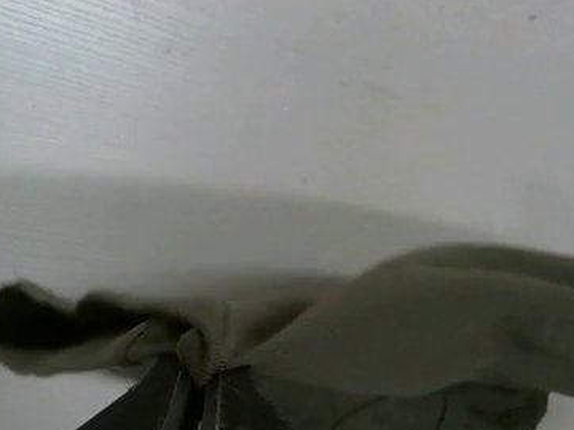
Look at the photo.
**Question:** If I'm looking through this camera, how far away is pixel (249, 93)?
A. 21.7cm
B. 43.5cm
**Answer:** B.

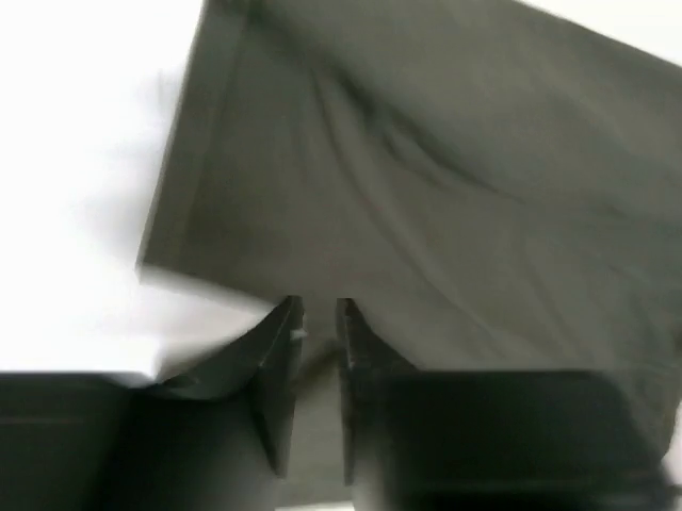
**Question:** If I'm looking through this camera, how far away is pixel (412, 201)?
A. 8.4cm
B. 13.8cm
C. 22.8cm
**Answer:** C.

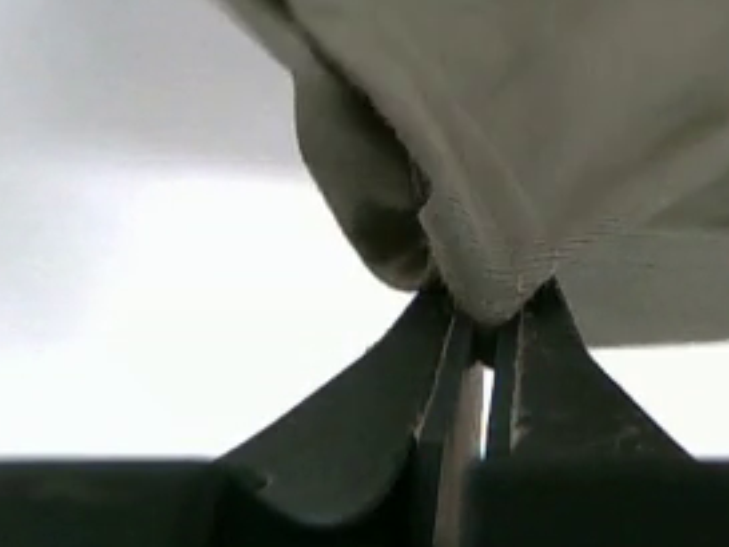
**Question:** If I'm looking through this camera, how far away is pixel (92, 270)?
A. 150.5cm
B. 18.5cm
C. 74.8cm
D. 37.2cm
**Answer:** D.

